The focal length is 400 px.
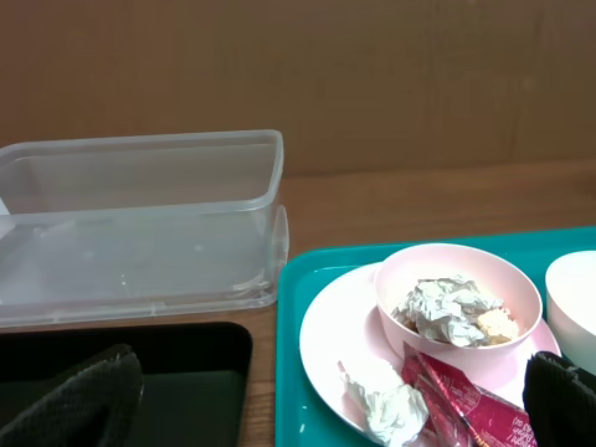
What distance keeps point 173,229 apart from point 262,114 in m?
0.31

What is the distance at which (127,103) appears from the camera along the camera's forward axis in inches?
23.43

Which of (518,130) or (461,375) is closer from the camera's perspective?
(461,375)

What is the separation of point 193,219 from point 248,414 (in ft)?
0.49

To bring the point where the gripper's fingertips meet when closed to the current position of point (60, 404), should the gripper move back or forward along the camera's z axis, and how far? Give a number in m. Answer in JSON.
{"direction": "back", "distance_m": 0.022}

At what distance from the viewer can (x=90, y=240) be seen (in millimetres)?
347

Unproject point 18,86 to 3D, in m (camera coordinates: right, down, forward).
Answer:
(-0.382, -0.188, 0.587)

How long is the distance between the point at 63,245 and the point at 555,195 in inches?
22.52

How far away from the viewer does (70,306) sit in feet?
1.28

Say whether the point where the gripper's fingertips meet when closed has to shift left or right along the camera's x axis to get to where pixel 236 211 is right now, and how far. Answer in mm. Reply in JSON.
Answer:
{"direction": "left", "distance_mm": 55}

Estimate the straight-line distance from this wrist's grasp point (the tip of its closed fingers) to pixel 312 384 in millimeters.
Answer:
184

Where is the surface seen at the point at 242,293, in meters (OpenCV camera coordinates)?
(-0.050, 0.065, 0.378)

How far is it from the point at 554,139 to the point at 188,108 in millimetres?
564

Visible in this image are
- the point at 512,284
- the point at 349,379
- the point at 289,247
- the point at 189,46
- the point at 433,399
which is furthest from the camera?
the point at 189,46

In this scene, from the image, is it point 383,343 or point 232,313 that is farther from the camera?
point 232,313

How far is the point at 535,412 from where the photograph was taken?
0.283ft

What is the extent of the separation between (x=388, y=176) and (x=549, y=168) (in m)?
0.26

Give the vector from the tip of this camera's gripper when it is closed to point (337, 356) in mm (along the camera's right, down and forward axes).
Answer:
(22, 66, 205)

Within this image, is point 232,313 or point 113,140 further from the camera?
point 113,140

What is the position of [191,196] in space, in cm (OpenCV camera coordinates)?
(-13.0, -3.3, 51.5)

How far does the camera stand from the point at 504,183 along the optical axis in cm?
55.9

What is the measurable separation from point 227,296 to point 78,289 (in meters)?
0.14

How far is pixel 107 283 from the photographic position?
0.38 m

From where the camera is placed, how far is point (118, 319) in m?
0.37

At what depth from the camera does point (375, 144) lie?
0.61m

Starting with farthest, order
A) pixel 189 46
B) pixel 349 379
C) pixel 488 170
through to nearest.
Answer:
pixel 488 170, pixel 189 46, pixel 349 379

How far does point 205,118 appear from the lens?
1.976 ft
